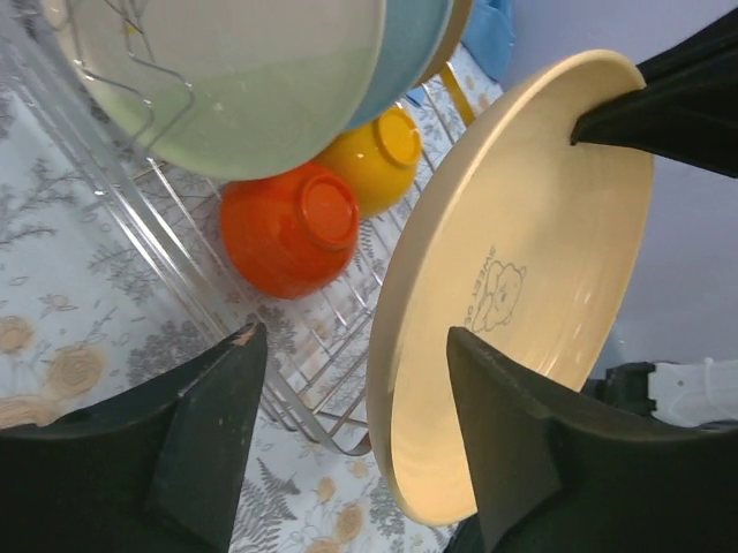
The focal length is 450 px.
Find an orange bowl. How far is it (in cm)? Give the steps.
Pixel: (288, 224)
Edges: (227, 249), (358, 216)
Size in the image = √((358 - 227)² + (249 - 216)²) = 135 px
Real size ≈ 9.7 cm
Distance from the camera = focal length · real size / size in the image = 450 · 9.7 / 135 = 32.3 cm
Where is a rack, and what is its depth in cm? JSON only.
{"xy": [163, 204], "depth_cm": 32.5}
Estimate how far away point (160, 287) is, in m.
0.314
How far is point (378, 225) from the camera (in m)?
0.468
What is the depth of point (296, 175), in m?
0.310
